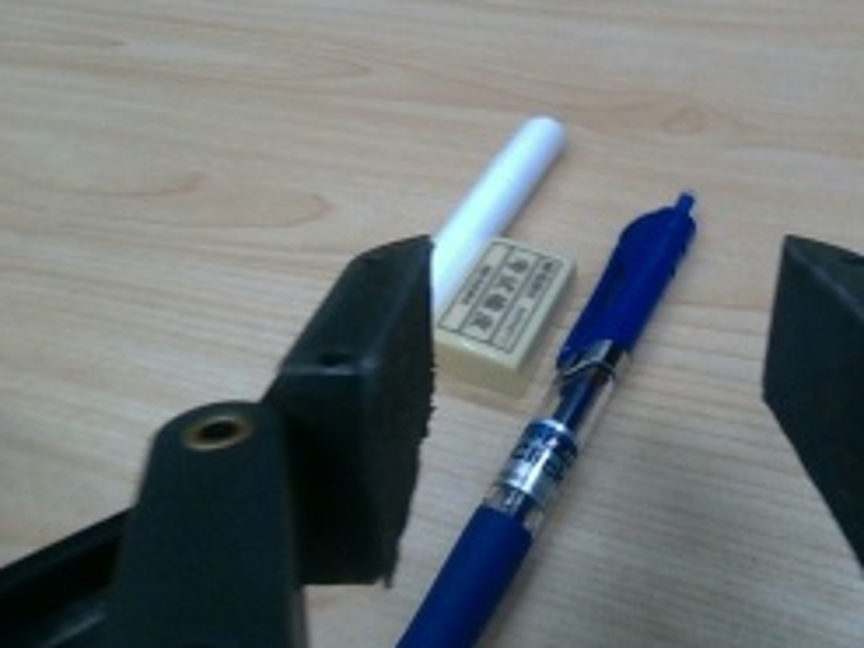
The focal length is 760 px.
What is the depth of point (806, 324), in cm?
9.1
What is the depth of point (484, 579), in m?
0.128
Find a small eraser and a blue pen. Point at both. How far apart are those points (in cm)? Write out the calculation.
Small eraser: pixel (494, 320), depth ≈ 16.1 cm
Blue pen: pixel (487, 551), depth ≈ 13.0 cm
Offset in the image plane ≈ 3.7 cm
Depth offset = 16.1 - 13.0 = 3.1 cm
Straight-line distance = √(offset in the image plane² + depth offset²) = √(3.7² + 3.1²) = 4.8 cm
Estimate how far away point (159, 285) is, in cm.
19.1
